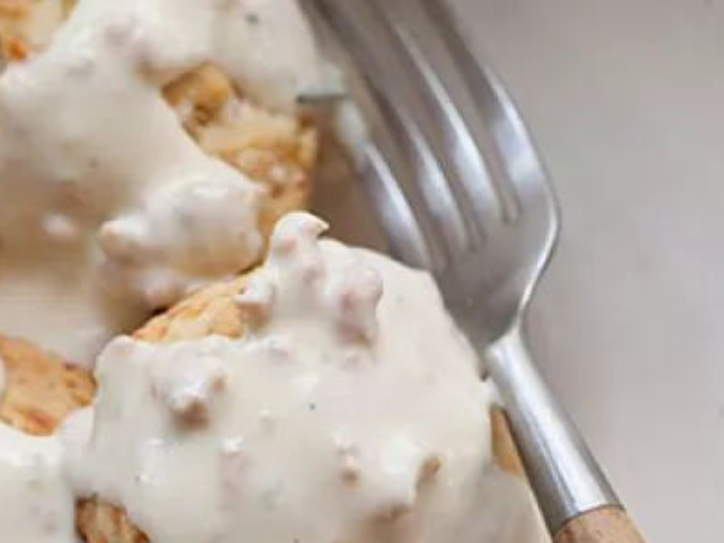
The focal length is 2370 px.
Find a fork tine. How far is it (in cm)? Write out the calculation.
Position in the image: (382, 190)
Edges: (339, 105), (433, 271)
Size in pixels = sqrt((433 - 339)^2 + (271 - 105)^2) = 191 px
True size: about 3.5 cm
Depth = focal length * true size / size in pixels = 2370 * 3.5 / 191 = 43.4 cm
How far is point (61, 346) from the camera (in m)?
0.42
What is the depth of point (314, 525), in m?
0.36
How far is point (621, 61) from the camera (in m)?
0.43
